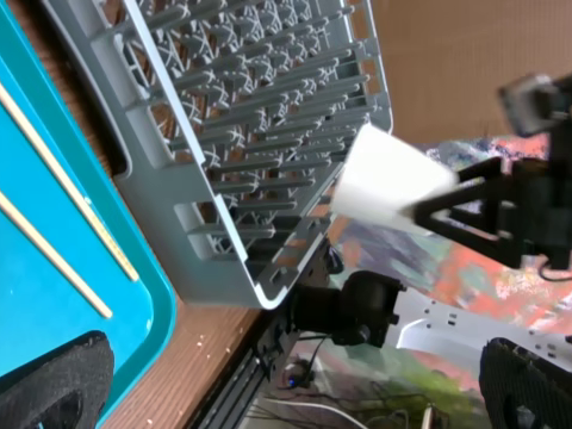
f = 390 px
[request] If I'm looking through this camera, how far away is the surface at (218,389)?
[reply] That's 440 mm.
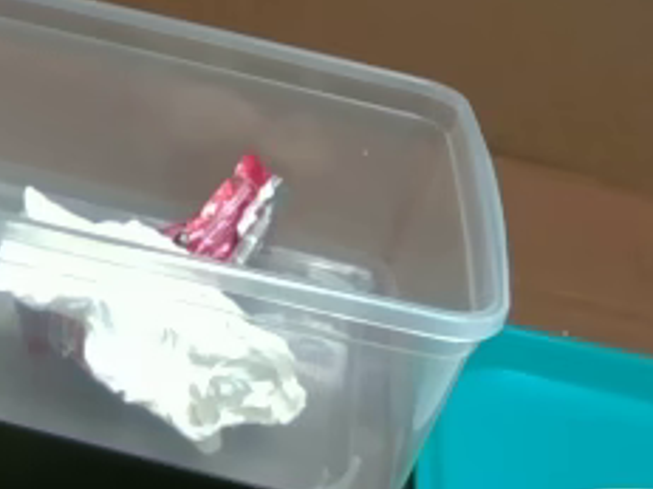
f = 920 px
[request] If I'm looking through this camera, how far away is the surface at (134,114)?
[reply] That's 412 mm.
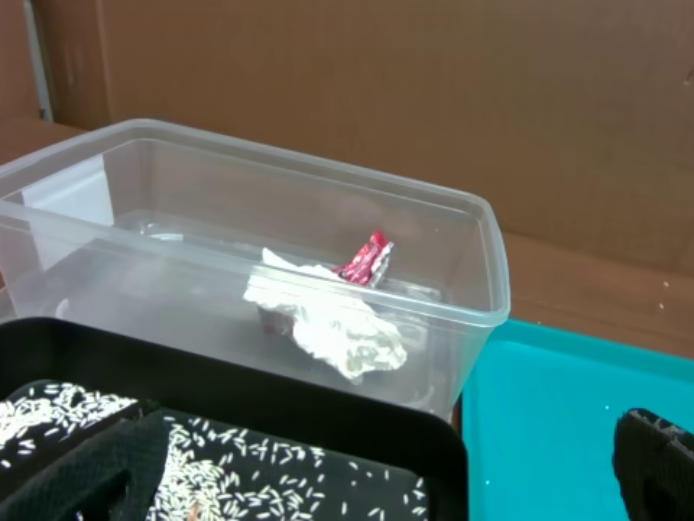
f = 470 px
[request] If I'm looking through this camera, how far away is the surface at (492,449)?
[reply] That's 298 mm.
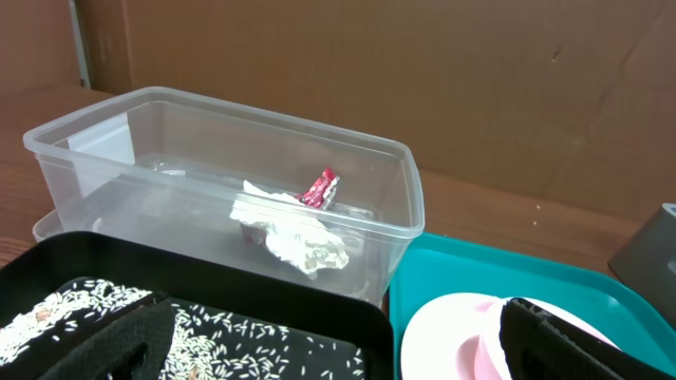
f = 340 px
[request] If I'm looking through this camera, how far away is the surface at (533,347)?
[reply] That's 81 mm.
